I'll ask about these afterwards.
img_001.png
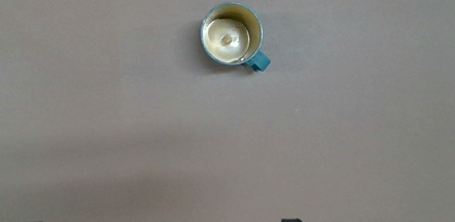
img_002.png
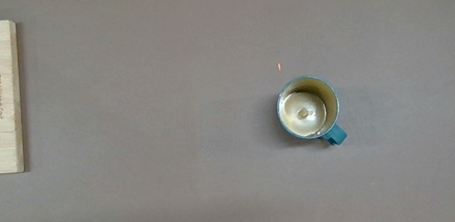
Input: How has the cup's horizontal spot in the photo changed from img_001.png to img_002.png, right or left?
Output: Right
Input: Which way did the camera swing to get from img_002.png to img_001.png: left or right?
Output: Right
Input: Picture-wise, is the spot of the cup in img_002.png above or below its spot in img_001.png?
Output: Below
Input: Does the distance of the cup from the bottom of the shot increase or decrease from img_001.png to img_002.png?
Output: Decrease
